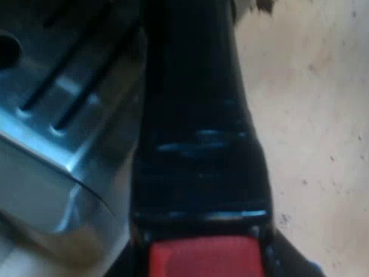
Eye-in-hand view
Going straight from the pale wooden table at [341, 148] to the point at [171, 181] covers 195 millimetres.
Going straight from the point at [203, 27] to the point at [170, 208] covers 49 millimetres.
Going straight from the point at [319, 13] to the point at [110, 211] covers 189 millimetres.
Going straight from the point at [242, 115] to the point at [230, 99] covers 5 millimetres.
Looking at the pale wooden table at [341, 148] and the point at [242, 115], what sits nearer the lens is the point at [242, 115].
In camera coordinates, the point at [171, 181] has a depth of 84 millimetres.
The camera is separated from the point at [170, 208] by 81 millimetres.
